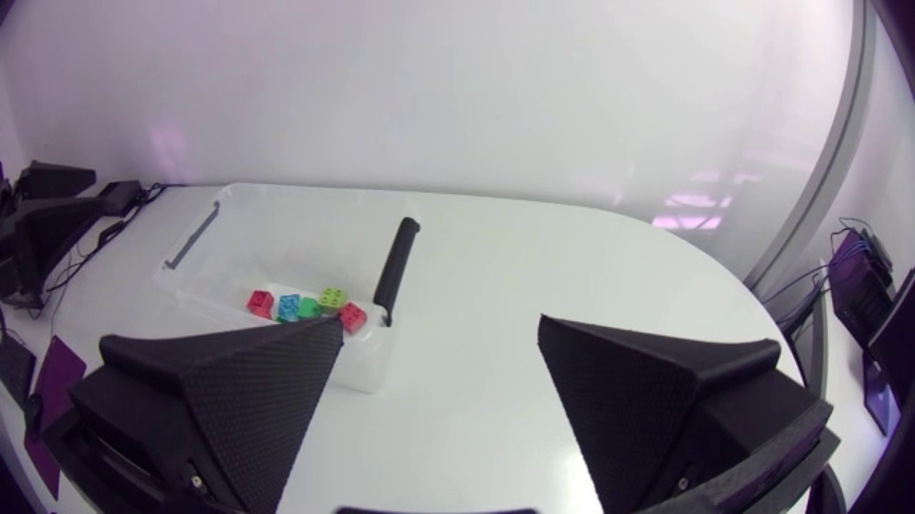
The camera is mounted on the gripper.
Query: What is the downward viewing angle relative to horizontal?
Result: 46 deg
